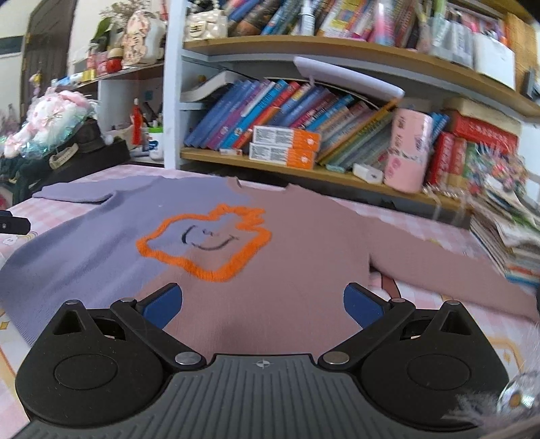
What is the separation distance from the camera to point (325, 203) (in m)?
0.415

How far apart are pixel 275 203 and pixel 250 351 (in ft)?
0.934

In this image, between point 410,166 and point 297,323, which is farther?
point 410,166

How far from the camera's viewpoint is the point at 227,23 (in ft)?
1.578

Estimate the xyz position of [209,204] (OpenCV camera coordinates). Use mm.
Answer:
(-83, -33, 401)

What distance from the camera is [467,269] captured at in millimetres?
263

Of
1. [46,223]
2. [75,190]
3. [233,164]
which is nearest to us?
[46,223]

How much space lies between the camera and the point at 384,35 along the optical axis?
370 millimetres

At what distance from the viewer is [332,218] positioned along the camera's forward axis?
373mm

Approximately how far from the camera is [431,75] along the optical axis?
411 millimetres

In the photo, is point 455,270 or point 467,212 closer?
point 455,270

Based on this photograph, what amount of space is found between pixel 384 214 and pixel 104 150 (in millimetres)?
748

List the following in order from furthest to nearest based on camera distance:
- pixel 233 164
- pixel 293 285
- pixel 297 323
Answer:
1. pixel 233 164
2. pixel 293 285
3. pixel 297 323

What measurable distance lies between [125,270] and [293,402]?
0.767ft

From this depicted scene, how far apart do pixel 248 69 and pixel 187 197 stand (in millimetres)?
490

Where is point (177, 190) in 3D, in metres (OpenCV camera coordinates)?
(-0.154, -0.062, 0.444)

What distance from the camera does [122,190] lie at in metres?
0.392

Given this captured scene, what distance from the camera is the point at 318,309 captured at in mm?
204

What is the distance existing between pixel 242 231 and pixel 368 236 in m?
0.178

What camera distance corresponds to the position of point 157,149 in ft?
2.268

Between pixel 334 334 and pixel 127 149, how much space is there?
79.6 cm

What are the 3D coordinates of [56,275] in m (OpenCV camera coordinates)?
(-0.215, 0.053, 0.197)

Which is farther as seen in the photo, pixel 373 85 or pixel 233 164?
pixel 233 164
